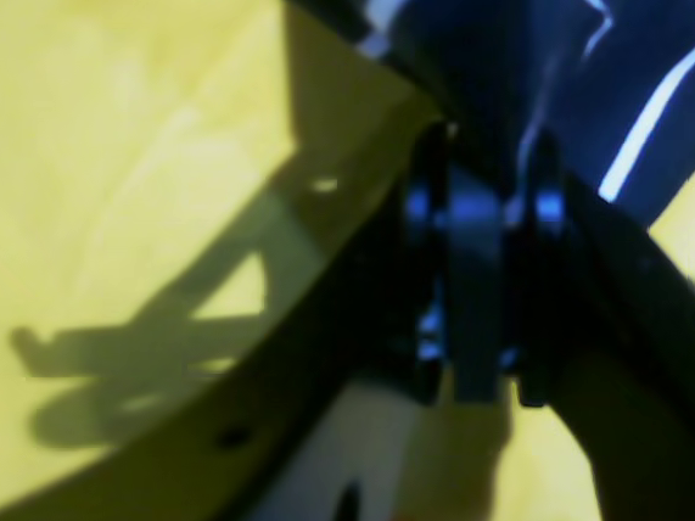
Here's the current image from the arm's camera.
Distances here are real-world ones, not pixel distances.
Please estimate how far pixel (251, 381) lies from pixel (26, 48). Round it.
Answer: 9 cm
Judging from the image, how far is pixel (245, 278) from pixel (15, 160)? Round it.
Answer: 5 cm
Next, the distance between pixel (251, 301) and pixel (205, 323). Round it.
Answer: 1 cm
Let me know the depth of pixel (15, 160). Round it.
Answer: 14 cm
